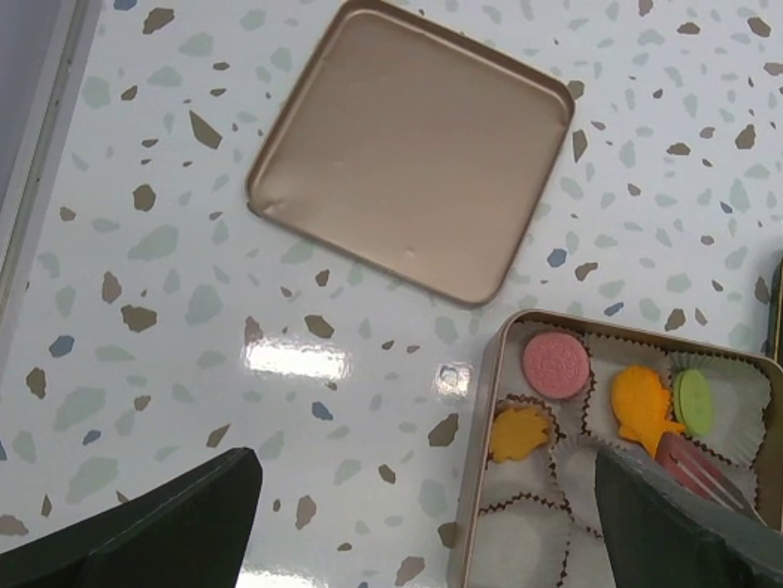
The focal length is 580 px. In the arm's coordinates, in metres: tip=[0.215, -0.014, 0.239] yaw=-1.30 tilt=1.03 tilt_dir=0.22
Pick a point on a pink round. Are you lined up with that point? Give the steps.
Pink round: at (555, 361)
Going straight down, the gripper lands at: (403, 468)
Offset right in the image ≈ 0.094 m
Offset up in the image ≈ 0.066 m
Image right, in the arm's axes = (cos(yaw), sin(yaw)) = (cos(-1.30), sin(-1.30)) = (0.267, -0.964)
Image up, in the arm's axes = (-sin(yaw), cos(yaw)) = (0.964, 0.267)
Move = offset right × image right + offset up × image up = 0.094 × (0.267, -0.964) + 0.066 × (0.964, 0.267) = (0.089, -0.073) m
Target = tip + move = (0.215, -0.014) + (0.089, -0.073) = (0.304, -0.087) m
Distance to move = √(0.089² + (-0.073)²) = 0.115 m
Lined up (within 0.02 m)? 0.115 ≥ 0.02, so no
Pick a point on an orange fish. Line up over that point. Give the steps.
Orange fish: at (642, 399)
Going straight down, the gripper lands at: (403, 468)
Offset right in the image ≈ 0.151 m
Offset up in the image ≈ 0.044 m
Image right, in the arm's axes = (cos(yaw), sin(yaw)) = (cos(-1.30), sin(-1.30)) = (0.267, -0.964)
Image up, in the arm's axes = (-sin(yaw), cos(yaw)) = (0.964, 0.267)
Move = offset right × image right + offset up × image up = 0.151 × (0.267, -0.964) + 0.044 × (0.964, 0.267) = (0.083, -0.134) m
Target = tip + move = (0.215, -0.014) + (0.083, -0.134) = (0.298, -0.148) m
Distance to move = √(0.083² + (-0.134)²) = 0.158 m
Lined up already (within 0.02 m)? 0.158 ≥ 0.02, so no
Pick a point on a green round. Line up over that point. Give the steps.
Green round: at (694, 411)
Going straight down, the gripper lands at: (403, 468)
Offset right in the image ≈ 0.185 m
Offset up in the image ≈ 0.037 m
Image right, in the arm's axes = (cos(yaw), sin(yaw)) = (cos(-1.30), sin(-1.30)) = (0.267, -0.964)
Image up, in the arm's axes = (-sin(yaw), cos(yaw)) = (0.964, 0.267)
Move = offset right × image right + offset up × image up = 0.185 × (0.267, -0.964) + 0.037 × (0.964, 0.267) = (0.085, -0.168) m
Target = tip + move = (0.215, -0.014) + (0.085, -0.168) = (0.300, -0.182) m
Distance to move = √(0.085² + (-0.168)²) = 0.188 m
Lined up already (within 0.02 m)? 0.188 ≥ 0.02, so no
